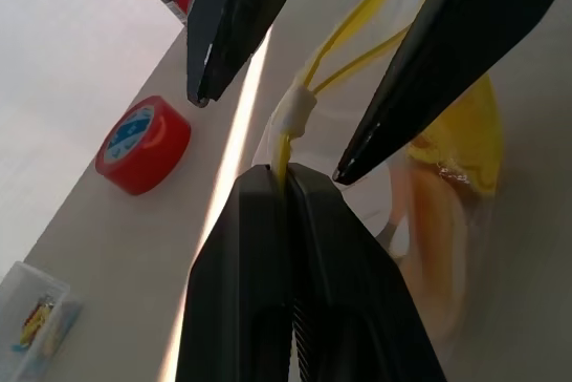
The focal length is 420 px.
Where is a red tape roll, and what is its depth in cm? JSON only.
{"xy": [144, 147], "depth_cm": 43.8}
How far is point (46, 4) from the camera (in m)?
0.774
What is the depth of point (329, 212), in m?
0.073
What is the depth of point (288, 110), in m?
0.098
